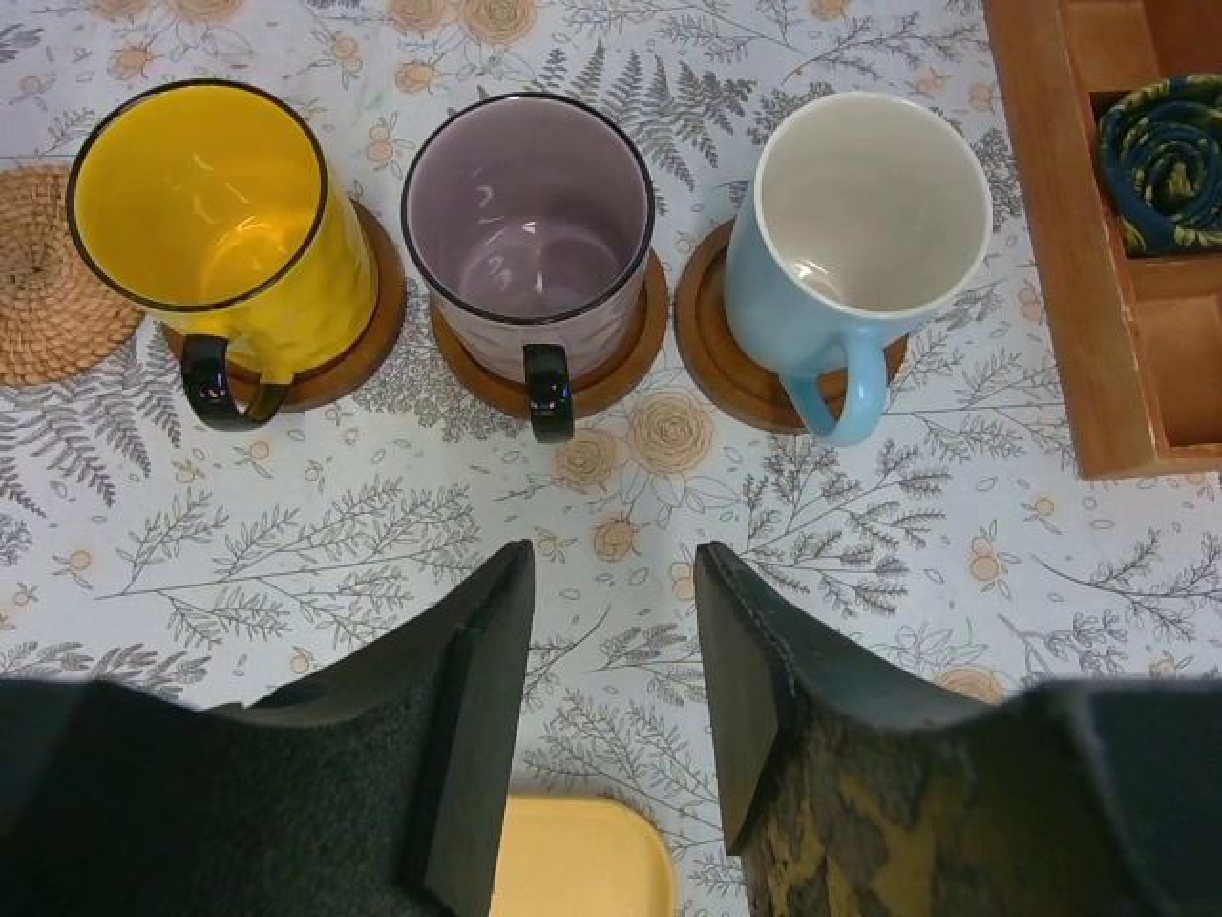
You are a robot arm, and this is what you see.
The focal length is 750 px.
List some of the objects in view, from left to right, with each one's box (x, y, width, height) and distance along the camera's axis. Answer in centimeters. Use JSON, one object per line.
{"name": "woven wicker coaster", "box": [0, 166, 143, 220], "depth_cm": 33.5}
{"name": "yellow mug", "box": [67, 80, 311, 350], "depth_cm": 31.5}
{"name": "round wooden coaster", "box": [162, 201, 245, 210], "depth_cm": 33.1}
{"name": "purple mug", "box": [401, 94, 254, 347], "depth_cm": 33.8}
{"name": "round wooden coaster", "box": [430, 252, 238, 166], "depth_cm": 33.7}
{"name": "yellow plastic tray", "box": [489, 795, 187, 122], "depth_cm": 30.7}
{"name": "round wooden coaster", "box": [676, 222, 231, 212], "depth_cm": 34.0}
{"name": "light blue mug", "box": [724, 92, 269, 353], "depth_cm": 30.7}
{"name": "wooden compartment box", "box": [985, 0, 237, 480], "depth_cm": 31.4}
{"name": "rolled dark green cloth", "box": [1100, 75, 122, 183], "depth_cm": 33.9}

